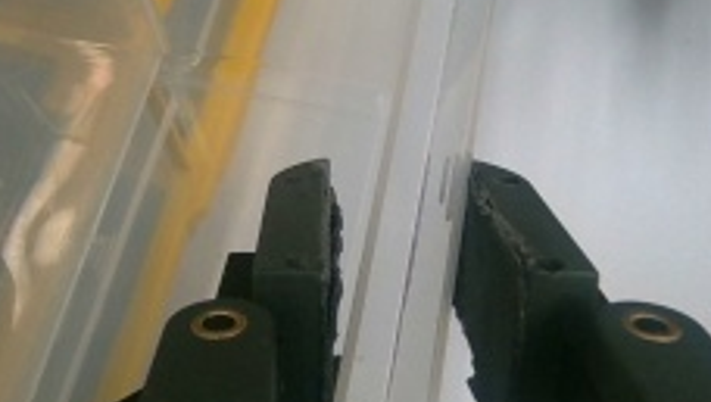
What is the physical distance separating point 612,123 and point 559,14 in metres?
0.066

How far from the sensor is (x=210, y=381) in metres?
0.064

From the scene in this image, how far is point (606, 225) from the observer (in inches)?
12.23

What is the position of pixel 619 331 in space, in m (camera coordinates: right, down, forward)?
(0.027, 0.014, 0.072)

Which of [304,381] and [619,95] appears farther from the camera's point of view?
[619,95]

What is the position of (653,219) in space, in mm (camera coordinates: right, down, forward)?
(136, 8, 313)

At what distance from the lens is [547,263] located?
7.9 cm

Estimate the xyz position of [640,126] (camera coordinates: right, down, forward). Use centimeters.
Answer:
(13.8, -3.6, 33.0)

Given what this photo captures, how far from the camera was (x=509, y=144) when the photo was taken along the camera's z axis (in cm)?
32.2

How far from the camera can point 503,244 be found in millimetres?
83

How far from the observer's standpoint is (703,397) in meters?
0.062

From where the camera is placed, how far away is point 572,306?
0.253ft

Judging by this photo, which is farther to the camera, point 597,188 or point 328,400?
point 597,188

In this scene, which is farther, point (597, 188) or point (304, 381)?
point (597, 188)

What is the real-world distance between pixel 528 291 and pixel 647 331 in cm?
1.3

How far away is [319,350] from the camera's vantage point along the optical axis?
0.260 ft

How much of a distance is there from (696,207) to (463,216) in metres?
0.264

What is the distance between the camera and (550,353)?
0.259 feet

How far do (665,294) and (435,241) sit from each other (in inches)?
9.71

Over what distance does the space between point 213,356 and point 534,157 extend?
0.900 feet

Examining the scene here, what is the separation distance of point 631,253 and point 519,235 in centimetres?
24.6
